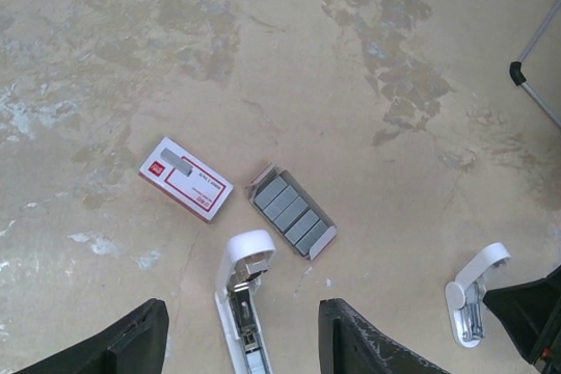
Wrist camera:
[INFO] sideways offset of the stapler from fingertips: Left by 0.011 meters.
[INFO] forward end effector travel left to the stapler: 0.103 meters.
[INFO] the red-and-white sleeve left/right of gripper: Left.
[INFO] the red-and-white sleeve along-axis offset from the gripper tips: 0.192 meters.
